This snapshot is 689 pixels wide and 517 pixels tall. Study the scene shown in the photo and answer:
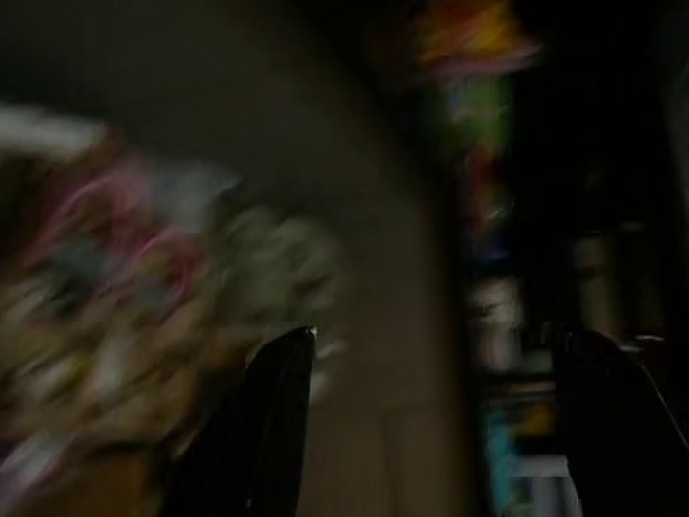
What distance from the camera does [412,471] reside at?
0.837 metres

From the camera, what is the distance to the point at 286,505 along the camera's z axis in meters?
0.082

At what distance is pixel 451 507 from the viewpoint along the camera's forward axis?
85.3cm

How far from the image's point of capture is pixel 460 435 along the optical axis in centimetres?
85.6

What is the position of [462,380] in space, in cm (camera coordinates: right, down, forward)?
(18.2, 18.8, 85.3)

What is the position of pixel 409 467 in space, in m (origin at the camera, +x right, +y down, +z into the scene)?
(0.099, 0.314, 0.837)

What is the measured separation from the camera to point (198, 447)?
0.078m

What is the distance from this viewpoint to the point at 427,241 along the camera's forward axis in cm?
84.3

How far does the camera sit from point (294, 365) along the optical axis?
0.093 m

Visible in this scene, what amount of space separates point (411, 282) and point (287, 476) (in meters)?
0.755

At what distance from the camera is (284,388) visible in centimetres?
8.7

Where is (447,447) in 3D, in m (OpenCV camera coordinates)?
(0.158, 0.289, 0.851)

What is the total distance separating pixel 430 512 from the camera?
845 millimetres
